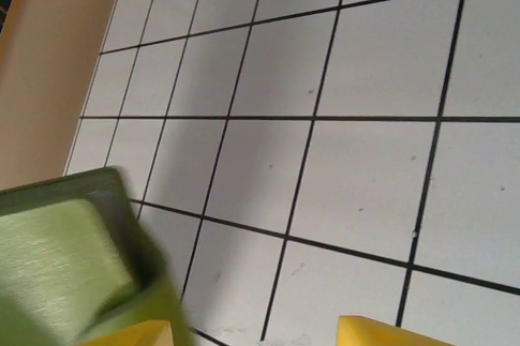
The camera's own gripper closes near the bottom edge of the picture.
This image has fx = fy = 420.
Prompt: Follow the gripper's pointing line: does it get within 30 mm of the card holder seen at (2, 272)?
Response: No

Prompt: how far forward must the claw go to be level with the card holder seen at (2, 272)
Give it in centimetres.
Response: 1.9 cm along the approach axis.

